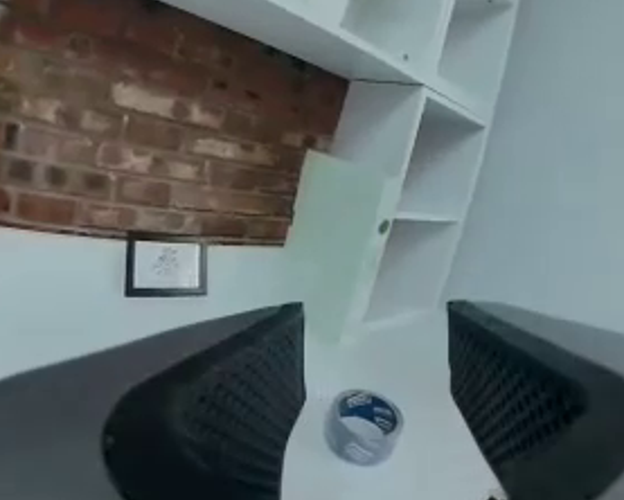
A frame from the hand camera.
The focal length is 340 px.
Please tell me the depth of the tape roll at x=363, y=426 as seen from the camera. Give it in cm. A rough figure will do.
46
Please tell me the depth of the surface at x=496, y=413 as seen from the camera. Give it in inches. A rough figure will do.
3
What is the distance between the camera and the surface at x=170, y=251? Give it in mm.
666
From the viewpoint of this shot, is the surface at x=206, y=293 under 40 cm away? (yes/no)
no
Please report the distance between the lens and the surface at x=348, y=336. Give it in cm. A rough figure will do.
70
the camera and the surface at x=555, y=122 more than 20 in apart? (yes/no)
yes
